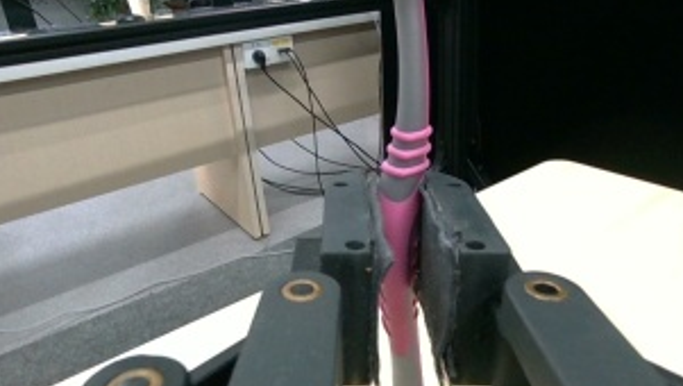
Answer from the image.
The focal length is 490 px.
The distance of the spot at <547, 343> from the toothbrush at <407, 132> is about 4.4 centimeters.
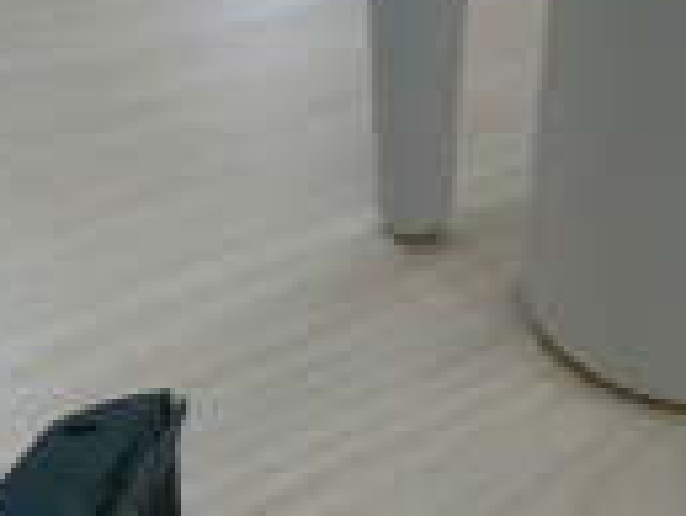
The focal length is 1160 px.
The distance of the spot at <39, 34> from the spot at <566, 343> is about 21.4 centimeters.
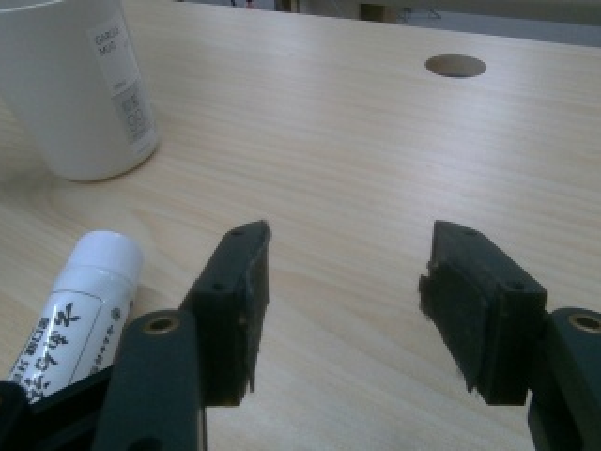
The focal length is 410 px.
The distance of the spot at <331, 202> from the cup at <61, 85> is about 15.0 centimeters.
